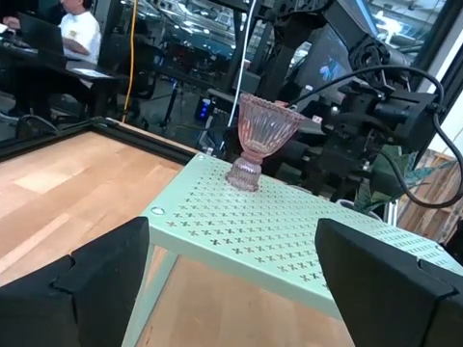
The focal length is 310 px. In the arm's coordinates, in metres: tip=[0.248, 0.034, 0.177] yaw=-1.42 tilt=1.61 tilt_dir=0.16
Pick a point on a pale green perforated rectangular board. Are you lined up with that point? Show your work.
Pale green perforated rectangular board: at (243, 230)
Where the gripper would land, going straight down: below the image
Offset right in the image ≈ 0.041 m
Offset up in the image ≈ 0.117 m
Image right, in the arm's axes = (cos(yaw), sin(yaw)) = (cos(-1.42), sin(-1.42)) = (0.150, -0.989)
Image up, in the arm's axes = (-sin(yaw), cos(yaw)) = (0.989, 0.150)
Move = offset right × image right + offset up × image up = 0.041 × (0.150, -0.989) + 0.117 × (0.989, 0.150) = (0.122, -0.023) m
Target = tip + move = (0.248, 0.034) + (0.122, -0.023) = (0.370, 0.011) m
Length of the move = √(0.122² + (-0.023)²) = 0.124 m
Lined up (within 0.02 m)? 0.124 ≥ 0.02, so no
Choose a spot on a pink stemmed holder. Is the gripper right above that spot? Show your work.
Pink stemmed holder: at (269, 123)
Where the gripper would land, going straight down: below the image
Offset right in the image ≈ 0.046 m
Offset up in the image ≈ 0.195 m
Image right, in the arm's axes = (cos(yaw), sin(yaw)) = (cos(-1.42), sin(-1.42)) = (0.150, -0.989)
Image up, in the arm's axes = (-sin(yaw), cos(yaw)) = (0.989, 0.150)
Move = offset right × image right + offset up × image up = 0.046 × (0.150, -0.989) + 0.195 × (0.989, 0.150) = (0.200, -0.016) m
Target = tip + move = (0.248, 0.034) + (0.200, -0.016) = (0.448, 0.018) m
Length of the move = √(0.200² + (-0.016)²) = 0.201 m
Lined up (within 0.02 m)? 0.201 ≥ 0.02, so no
